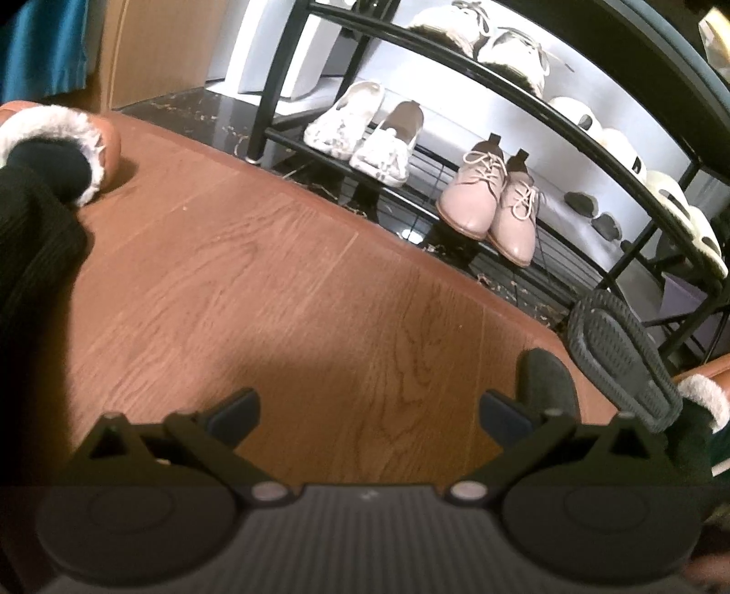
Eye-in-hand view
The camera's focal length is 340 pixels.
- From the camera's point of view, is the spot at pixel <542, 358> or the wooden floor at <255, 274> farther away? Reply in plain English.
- The spot at pixel <542, 358> lies farther out.
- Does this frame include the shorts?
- no
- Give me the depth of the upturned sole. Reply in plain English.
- Looks like 38.4 centimetres.
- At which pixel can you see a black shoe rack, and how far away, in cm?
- <570, 131>, 30.7 centimetres
